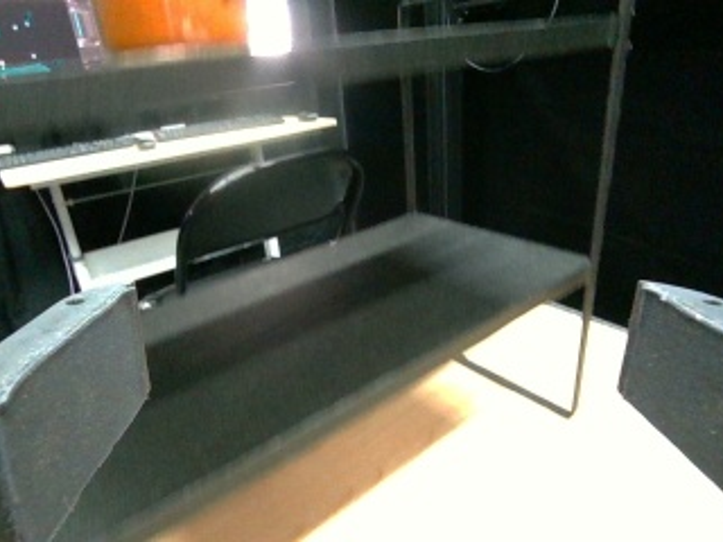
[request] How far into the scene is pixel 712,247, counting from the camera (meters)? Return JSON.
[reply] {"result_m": 1.137}
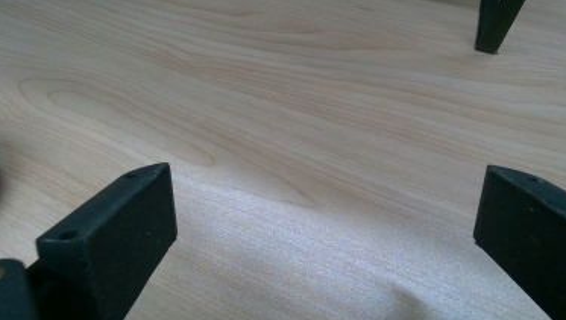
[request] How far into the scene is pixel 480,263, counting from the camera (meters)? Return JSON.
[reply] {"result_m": 0.155}
